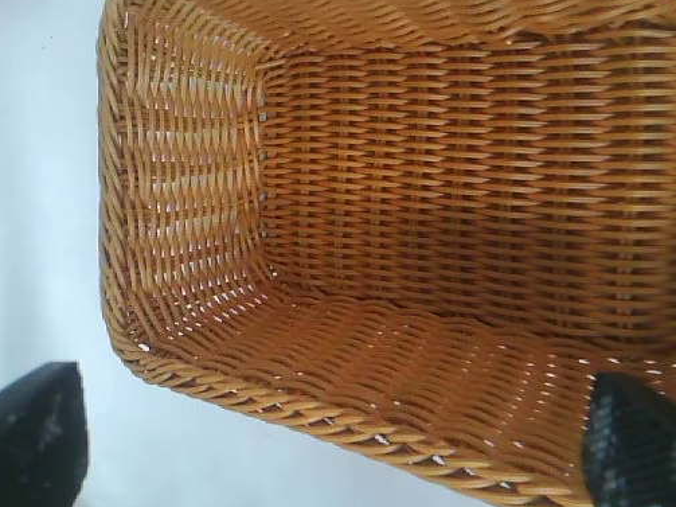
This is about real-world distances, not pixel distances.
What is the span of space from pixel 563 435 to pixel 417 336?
0.274 ft

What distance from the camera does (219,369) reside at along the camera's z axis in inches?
11.87

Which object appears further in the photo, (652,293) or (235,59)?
(235,59)

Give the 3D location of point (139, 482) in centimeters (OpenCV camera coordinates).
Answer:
(-14.0, 16.1, 48.6)

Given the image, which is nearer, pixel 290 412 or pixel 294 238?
pixel 290 412

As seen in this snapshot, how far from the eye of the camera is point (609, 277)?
0.26m

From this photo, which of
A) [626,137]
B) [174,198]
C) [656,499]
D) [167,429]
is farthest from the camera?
[167,429]

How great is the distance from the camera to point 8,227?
1.751 feet

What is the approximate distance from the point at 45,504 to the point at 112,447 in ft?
1.39

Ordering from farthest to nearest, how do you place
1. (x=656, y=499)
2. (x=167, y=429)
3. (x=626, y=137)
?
(x=167, y=429) → (x=626, y=137) → (x=656, y=499)

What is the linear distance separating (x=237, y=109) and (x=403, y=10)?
0.12 m

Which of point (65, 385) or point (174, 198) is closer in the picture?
point (65, 385)

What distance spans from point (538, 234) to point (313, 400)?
0.11 m

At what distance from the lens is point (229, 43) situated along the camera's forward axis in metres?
0.33

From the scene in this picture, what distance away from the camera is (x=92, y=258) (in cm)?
47.9

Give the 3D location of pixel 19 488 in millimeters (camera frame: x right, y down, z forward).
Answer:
(-45, 33, 98)

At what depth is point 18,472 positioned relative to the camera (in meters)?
0.10

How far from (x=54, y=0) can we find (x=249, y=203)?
0.23 m

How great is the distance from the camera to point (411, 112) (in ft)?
1.00

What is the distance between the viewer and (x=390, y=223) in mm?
320

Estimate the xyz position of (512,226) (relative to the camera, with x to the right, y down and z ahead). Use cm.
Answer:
(7.2, -1.1, 28.4)

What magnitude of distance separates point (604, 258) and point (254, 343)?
0.16 meters

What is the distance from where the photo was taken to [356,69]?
32.0cm
